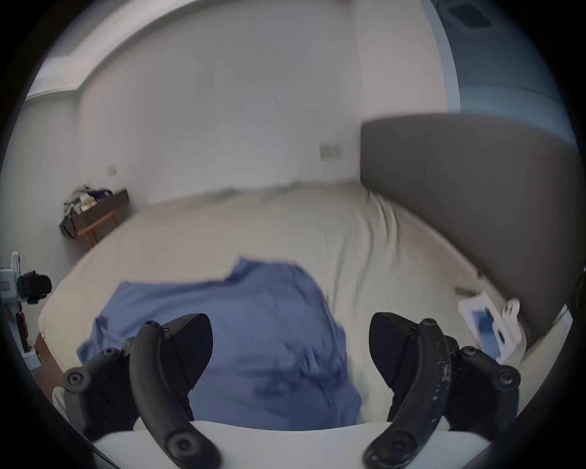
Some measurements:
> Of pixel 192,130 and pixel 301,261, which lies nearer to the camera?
pixel 301,261
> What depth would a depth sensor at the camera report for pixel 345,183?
roughly 135.8 cm
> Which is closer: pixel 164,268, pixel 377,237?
pixel 164,268
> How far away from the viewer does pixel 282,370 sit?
roughly 24.8 cm
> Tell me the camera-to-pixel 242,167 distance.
roughly 124.0 cm
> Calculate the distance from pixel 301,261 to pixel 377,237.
roughly 32.0 cm
